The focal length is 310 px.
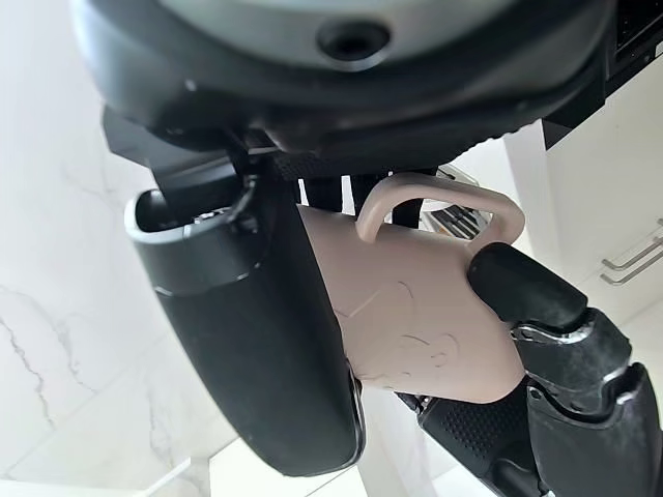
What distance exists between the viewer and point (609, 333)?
10.5cm

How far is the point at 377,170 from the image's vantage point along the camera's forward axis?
0.090 metres

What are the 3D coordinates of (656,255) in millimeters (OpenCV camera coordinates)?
(612, -7, 575)

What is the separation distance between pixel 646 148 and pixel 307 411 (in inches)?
21.76

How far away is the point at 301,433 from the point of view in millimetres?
74

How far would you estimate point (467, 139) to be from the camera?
6.3cm

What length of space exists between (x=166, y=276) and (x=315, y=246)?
0.202ft

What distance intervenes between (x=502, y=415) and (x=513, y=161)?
0.256 m

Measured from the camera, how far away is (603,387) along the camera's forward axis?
0.106 metres

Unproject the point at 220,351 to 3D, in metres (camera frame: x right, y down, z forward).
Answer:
(-0.022, 0.018, 0.062)

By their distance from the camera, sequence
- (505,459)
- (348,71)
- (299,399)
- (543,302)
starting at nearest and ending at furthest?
(348,71), (299,399), (543,302), (505,459)

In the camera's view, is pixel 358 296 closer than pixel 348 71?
No

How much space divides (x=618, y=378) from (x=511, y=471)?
85 millimetres

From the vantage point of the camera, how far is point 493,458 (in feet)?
0.532

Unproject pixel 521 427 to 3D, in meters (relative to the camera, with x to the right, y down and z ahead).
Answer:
(0.100, 0.088, 0.162)

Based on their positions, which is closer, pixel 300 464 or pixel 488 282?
pixel 300 464

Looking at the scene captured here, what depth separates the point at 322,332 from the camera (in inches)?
2.81

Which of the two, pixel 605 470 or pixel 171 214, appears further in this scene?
pixel 605 470

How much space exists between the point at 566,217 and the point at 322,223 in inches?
17.12

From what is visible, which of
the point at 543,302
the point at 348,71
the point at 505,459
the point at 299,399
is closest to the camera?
the point at 348,71

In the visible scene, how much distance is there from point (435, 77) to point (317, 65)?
1.7 cm

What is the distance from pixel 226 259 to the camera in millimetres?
55

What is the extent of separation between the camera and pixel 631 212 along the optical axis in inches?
18.35
